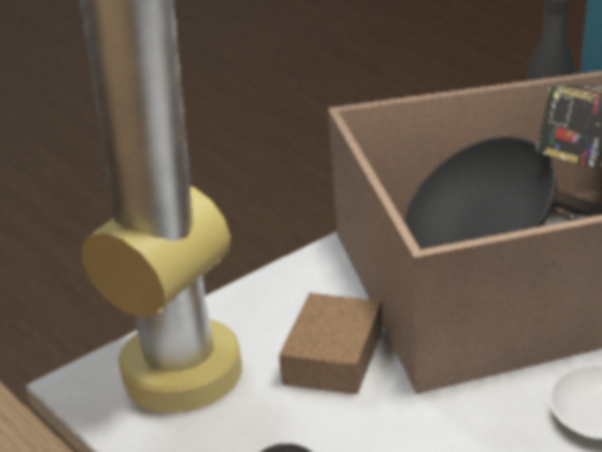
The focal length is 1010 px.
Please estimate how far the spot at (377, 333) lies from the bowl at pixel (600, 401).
Approximately 9.7 in.
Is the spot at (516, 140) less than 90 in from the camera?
Yes.
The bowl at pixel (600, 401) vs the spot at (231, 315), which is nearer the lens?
The bowl at pixel (600, 401).
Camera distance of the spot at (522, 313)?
Approximately 38.6 in.
